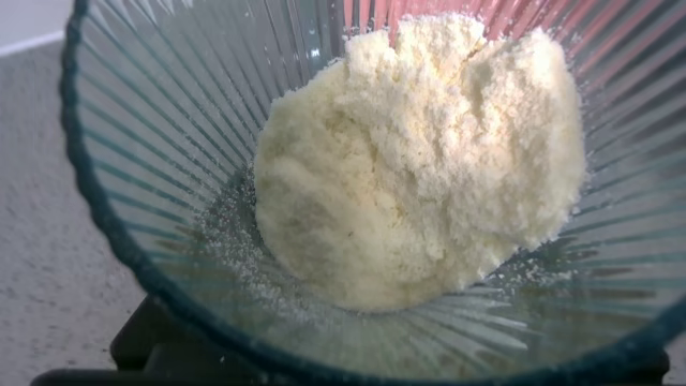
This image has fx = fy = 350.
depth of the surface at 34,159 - 26.4 cm
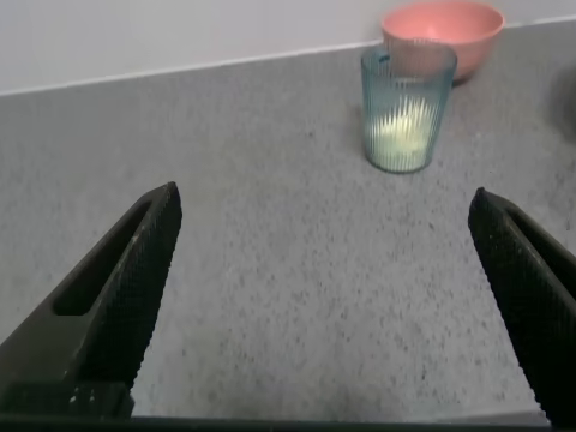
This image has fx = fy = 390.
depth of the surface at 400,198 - 37.5 cm
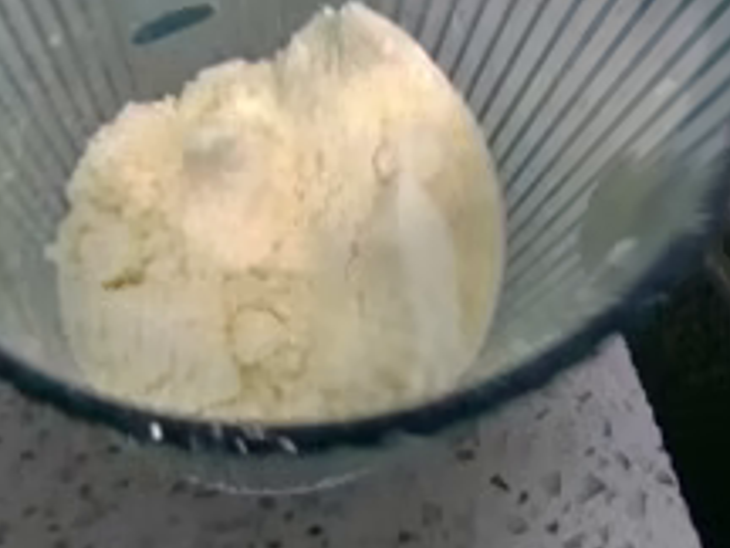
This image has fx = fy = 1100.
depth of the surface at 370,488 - 18.7 cm
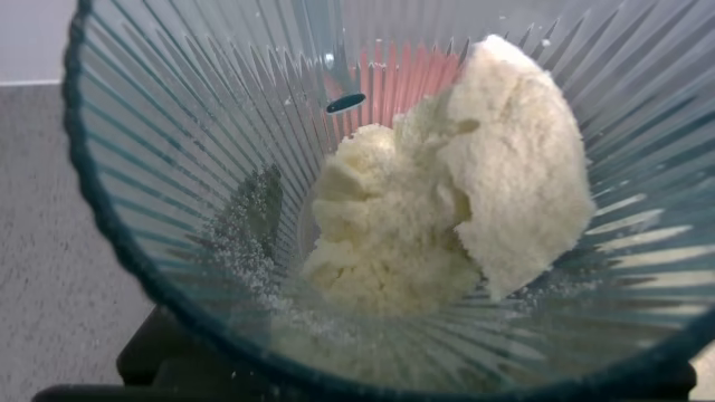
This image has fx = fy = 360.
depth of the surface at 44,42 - 39.1 cm
